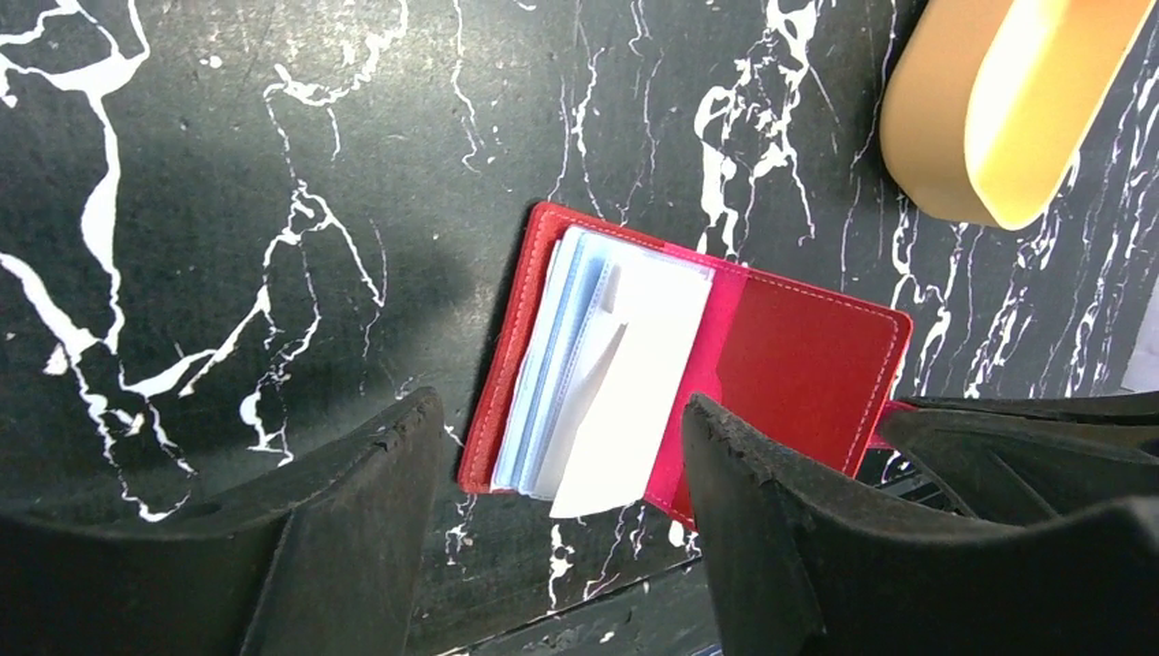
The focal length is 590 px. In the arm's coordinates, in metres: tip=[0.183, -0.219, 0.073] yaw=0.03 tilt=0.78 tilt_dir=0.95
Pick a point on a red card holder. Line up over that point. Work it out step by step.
Red card holder: pixel (798, 347)
Where the gripper would land: (471, 343)
Offset right in the image ~ 0.103 m
Offset up in the image ~ -0.004 m
Image right, in the arm's axes = (cos(yaw), sin(yaw)) = (cos(0.03), sin(0.03)) = (1.000, 0.030)
Image up, in the arm's axes = (-sin(yaw), cos(yaw)) = (-0.030, 1.000)
Move = offset right * image right + offset up * image up = 0.103 * (1.000, 0.030) + (-0.004) * (-0.030, 1.000) = (0.103, -0.001) m
New position = tip + move = (0.183, -0.219) + (0.103, -0.001) = (0.286, -0.220) m
Length of the move = sqrt(0.103**2 + (-0.001)**2) = 0.103 m
Lined up already (within 0.02 m)? 0.103 >= 0.02, so no
